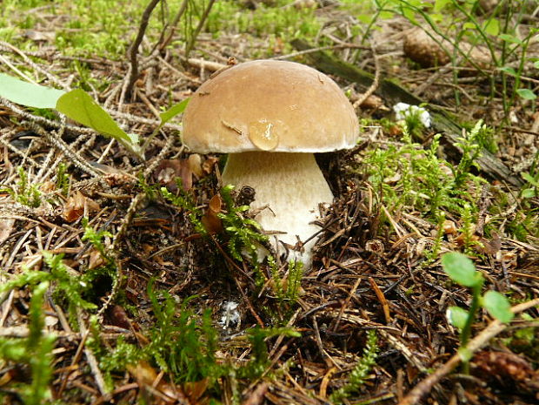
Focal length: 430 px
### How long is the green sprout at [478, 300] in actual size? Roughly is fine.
Looks like 43 mm.

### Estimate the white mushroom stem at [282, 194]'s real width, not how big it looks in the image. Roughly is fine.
Best guess: 49 mm.

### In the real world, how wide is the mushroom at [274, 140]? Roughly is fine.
That'd be about 92 mm.

